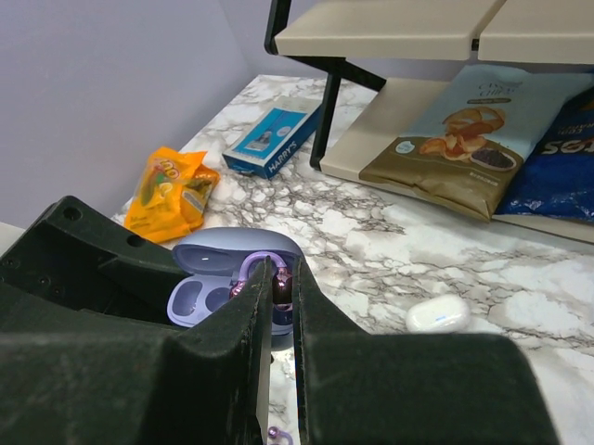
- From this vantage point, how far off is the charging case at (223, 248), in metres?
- That's 0.157 meters.
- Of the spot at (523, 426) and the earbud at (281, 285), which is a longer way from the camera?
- It would be the earbud at (281, 285).
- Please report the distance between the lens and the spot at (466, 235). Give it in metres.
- Roughly 0.451 meters from the viewpoint.
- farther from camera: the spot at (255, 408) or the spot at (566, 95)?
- The spot at (566, 95) is the more distant one.
